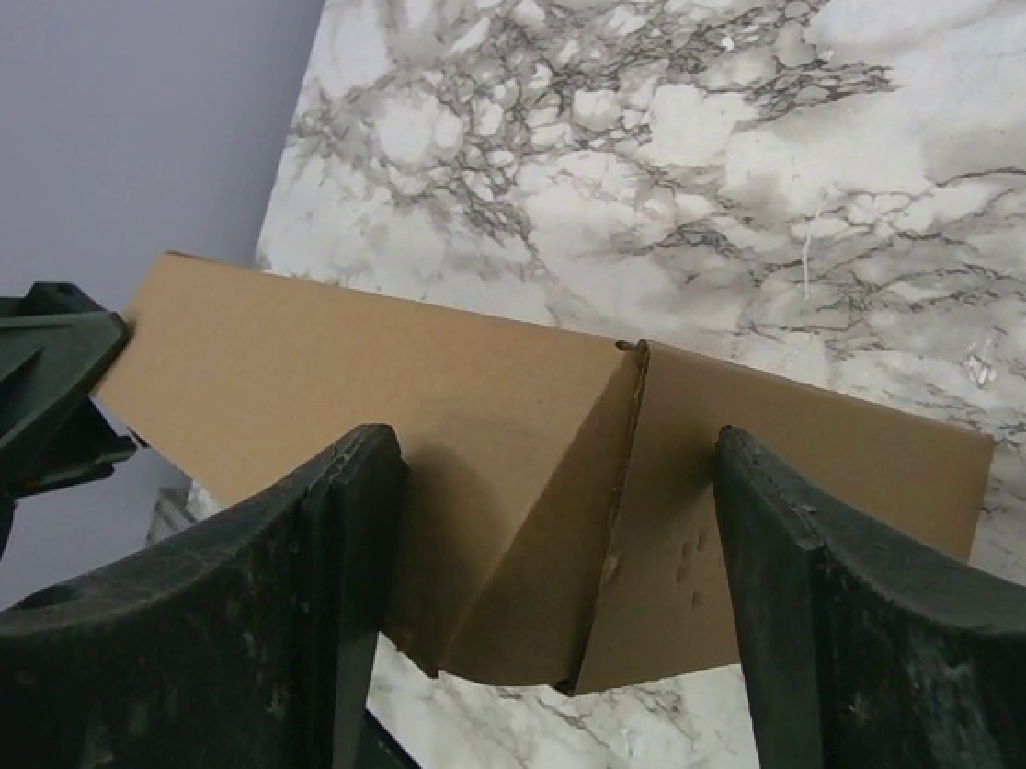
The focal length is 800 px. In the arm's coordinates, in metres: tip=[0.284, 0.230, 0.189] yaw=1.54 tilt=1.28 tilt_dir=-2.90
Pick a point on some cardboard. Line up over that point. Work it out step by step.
Cardboard: pixel (561, 580)
Going straight down, the gripper lands at: (557, 442)
Gap right in the image ≈ 0.012 m
Gap up in the image ≈ -0.025 m
Image right, in the arm's axes = (cos(yaw), sin(yaw)) = (cos(1.54), sin(1.54)) = (0.031, 1.000)
Image up, in the arm's axes = (-sin(yaw), cos(yaw)) = (-1.000, 0.031)
Move = gap right × image right + gap up × image up = 0.012 × (0.031, 1.000) + (-0.025) × (-1.000, 0.031) = (0.025, 0.011) m
Goal = tip + move = (0.284, 0.230) + (0.025, 0.011) = (0.309, 0.241) m
Distance to move = √(0.025² + 0.011²) = 0.027 m
Lined up already (within 0.02 m)? 0.027 ≥ 0.02, so no
